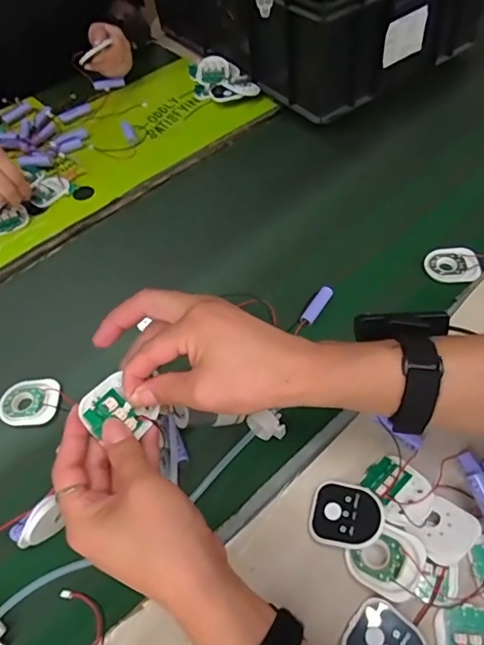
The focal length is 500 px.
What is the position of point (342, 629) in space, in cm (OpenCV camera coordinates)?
(7.3, 22.4, 35.9)

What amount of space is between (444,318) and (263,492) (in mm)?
207

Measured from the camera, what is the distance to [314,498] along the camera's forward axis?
1.352ft

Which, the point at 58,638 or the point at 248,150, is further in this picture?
the point at 248,150

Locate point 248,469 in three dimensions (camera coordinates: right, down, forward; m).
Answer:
(0.006, 0.134, 0.452)

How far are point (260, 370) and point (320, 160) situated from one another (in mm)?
485

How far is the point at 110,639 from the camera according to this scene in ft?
1.199

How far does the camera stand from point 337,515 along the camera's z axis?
1.301ft

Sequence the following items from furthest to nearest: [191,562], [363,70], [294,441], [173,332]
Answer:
[363,70] → [294,441] → [173,332] → [191,562]

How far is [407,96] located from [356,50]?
0.172 m

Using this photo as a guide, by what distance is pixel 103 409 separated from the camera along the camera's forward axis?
0.358m

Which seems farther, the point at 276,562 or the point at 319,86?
the point at 319,86

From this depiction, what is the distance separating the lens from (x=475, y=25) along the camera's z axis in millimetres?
787

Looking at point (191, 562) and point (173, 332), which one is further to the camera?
point (173, 332)

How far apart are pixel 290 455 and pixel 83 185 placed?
48.2 cm

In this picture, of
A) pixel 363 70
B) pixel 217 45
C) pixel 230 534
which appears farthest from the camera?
pixel 217 45

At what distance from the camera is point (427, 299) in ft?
1.861

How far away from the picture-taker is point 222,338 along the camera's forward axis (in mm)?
328

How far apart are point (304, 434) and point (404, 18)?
607 millimetres

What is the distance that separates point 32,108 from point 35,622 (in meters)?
0.754

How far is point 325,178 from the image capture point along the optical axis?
0.728 m

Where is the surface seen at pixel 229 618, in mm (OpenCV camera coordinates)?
(-7, 168, 281)

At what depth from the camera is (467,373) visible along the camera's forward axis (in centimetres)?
31.9
